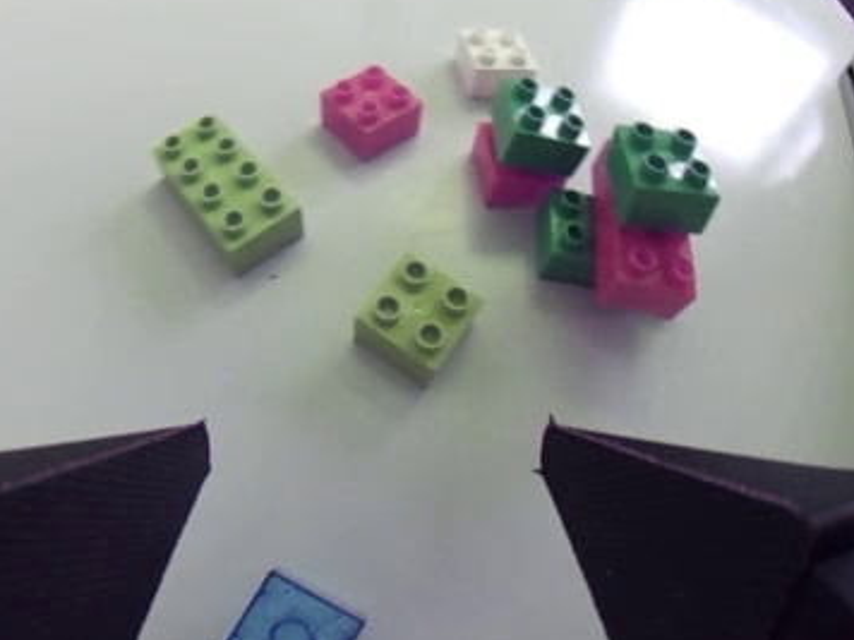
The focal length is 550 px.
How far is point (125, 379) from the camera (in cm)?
17.9
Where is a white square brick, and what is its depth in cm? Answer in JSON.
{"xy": [495, 58], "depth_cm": 22.9}
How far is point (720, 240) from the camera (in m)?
0.219
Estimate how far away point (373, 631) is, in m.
0.147
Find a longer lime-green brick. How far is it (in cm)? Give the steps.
Position in the image: (238, 202)
Opposite edges: (194, 215), (260, 167)
Size in pixels = sqrt((260 - 194)^2 + (215 - 167)^2) = 82 px
Real size ≈ 3.0 cm
Depth = focal length * real size / size in pixels = 550 * 3.0 / 82 = 20.1 cm
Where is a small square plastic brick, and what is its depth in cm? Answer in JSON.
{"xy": [291, 636], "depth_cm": 13.1}
